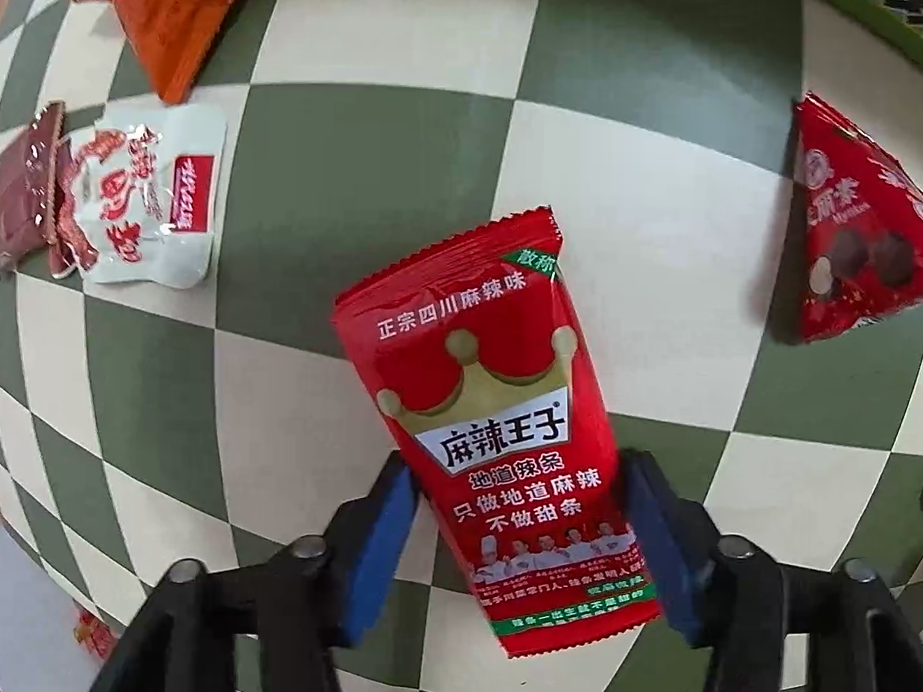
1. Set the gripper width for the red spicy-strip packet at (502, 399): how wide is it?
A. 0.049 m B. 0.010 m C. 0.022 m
A
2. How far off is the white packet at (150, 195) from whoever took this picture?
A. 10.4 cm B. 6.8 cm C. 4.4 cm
A
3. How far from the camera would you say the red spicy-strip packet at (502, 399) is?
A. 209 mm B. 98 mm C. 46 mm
B
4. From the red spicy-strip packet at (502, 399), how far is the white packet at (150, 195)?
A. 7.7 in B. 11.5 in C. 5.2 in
C
